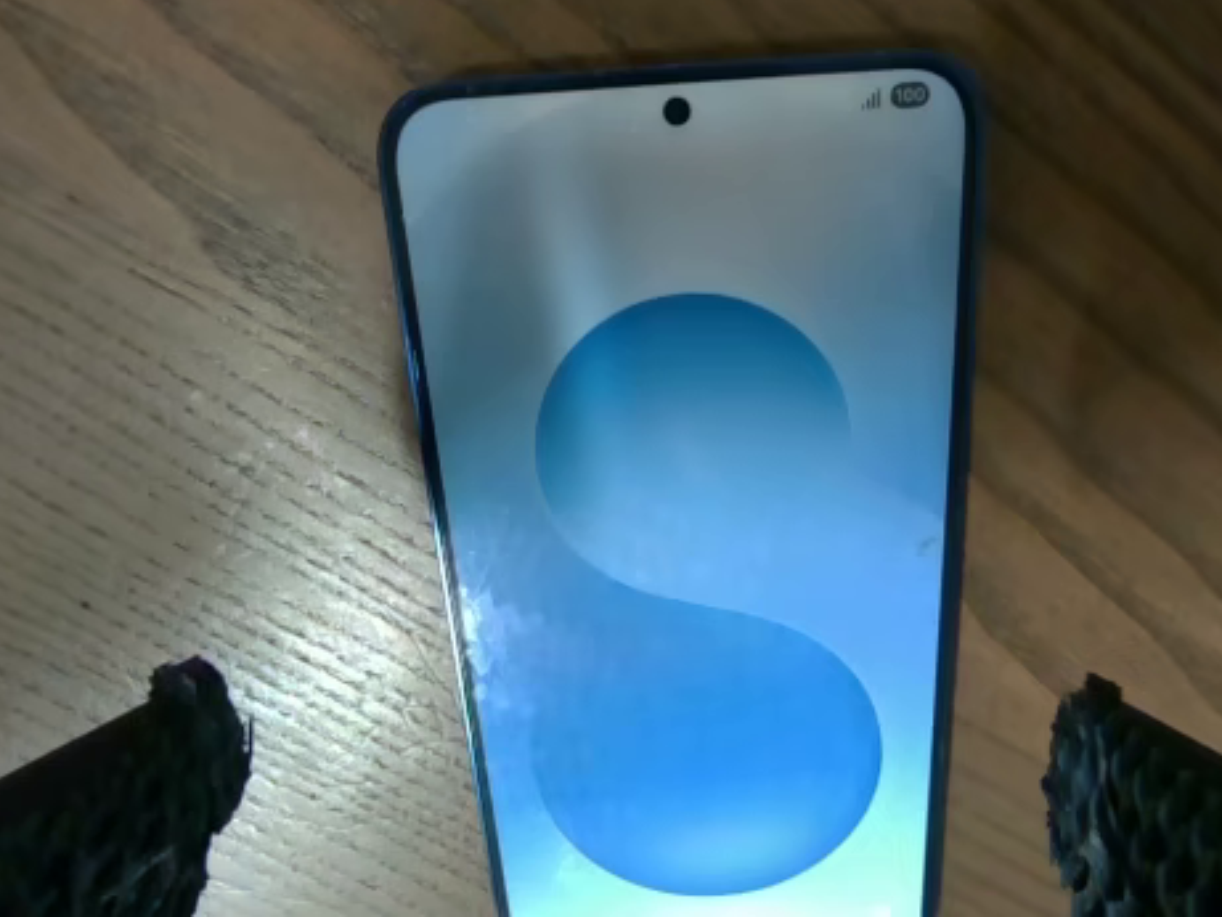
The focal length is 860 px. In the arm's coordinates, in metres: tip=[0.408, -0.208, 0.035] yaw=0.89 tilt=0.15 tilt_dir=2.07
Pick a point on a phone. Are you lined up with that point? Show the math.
Phone: at (685, 229)
Spot straight below the gripper: (623, 596)
Gap right in the image ≈ 0.008 m
Gap up in the image ≈ 0.053 m
Image right, in the arm's axes = (cos(yaw), sin(yaw)) = (cos(0.89), sin(0.89)) = (0.629, 0.777)
Image up, in the arm's axes = (-sin(yaw), cos(yaw)) = (-0.777, 0.629)
Move = gap right × image right + gap up × image up = 0.008 × (0.629, 0.777) + 0.053 × (-0.777, 0.629) = (-0.036, 0.040) m
New position = tip + move = (0.408, -0.208) + (-0.036, 0.040) = (0.372, -0.168) m
Distance to move = √((-0.036)² + 0.040²) = 0.054 m
Lined up (within 0.02 m)? 0.054 ≥ 0.02, so no
